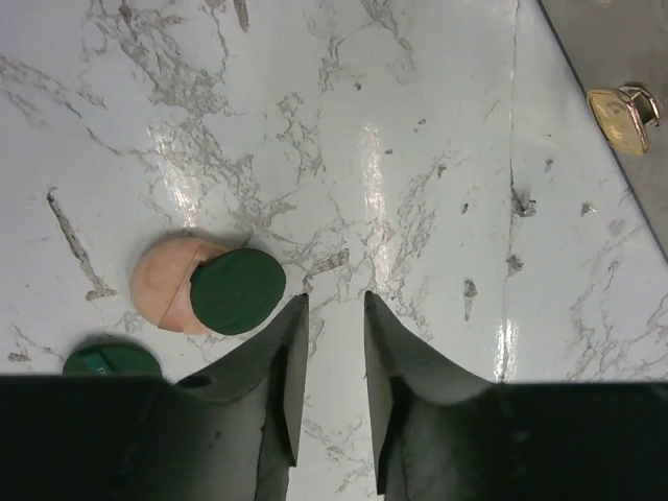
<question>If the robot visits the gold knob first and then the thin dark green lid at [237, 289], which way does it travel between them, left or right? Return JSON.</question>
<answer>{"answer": "left"}</answer>
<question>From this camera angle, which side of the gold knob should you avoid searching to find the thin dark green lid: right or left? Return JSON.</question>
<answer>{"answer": "right"}</answer>
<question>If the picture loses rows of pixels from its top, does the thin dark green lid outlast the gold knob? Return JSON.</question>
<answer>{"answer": "yes"}</answer>
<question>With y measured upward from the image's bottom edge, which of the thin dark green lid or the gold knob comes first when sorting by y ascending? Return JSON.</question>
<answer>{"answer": "the thin dark green lid"}</answer>
